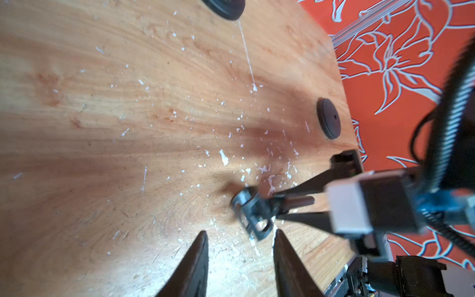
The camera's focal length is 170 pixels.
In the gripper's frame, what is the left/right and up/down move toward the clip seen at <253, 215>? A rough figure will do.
1 cm right, 7 cm down.
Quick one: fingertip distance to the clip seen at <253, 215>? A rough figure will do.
About 10 cm.
